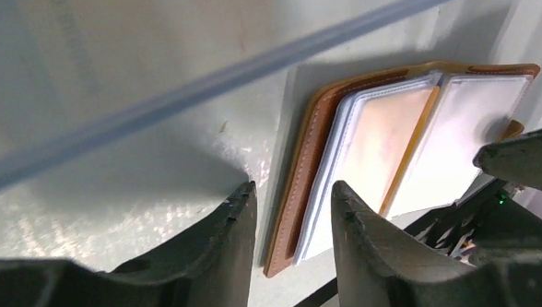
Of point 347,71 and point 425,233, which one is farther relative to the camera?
point 425,233

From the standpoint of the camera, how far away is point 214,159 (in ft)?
0.43

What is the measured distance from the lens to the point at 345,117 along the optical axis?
0.488ft

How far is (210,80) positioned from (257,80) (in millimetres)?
17

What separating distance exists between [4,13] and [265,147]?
0.09 metres

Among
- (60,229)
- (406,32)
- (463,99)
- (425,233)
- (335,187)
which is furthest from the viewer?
(425,233)

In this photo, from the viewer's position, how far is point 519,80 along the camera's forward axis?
0.20 meters

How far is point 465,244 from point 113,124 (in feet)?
1.33

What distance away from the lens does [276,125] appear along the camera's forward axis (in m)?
0.14

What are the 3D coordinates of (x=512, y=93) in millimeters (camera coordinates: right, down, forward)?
(132, -33, 206)

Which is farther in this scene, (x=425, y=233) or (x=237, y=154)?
(x=425, y=233)

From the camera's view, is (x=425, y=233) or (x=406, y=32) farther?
(x=425, y=233)

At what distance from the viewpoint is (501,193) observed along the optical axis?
0.40m

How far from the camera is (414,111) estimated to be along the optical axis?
0.17m

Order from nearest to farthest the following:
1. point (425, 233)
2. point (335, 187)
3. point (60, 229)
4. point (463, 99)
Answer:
point (60, 229) → point (335, 187) → point (463, 99) → point (425, 233)

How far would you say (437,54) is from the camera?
183mm

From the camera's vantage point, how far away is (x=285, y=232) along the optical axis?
0.18 metres

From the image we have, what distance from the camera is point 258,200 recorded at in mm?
161

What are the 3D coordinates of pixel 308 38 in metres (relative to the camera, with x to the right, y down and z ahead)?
(0.012, -0.037, 0.126)

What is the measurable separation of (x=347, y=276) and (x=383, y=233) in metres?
0.02

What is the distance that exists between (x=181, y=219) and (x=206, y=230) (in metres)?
0.04

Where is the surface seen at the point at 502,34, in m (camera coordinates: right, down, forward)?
(0.133, -0.068, 0.217)

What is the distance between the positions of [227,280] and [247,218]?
0.04m
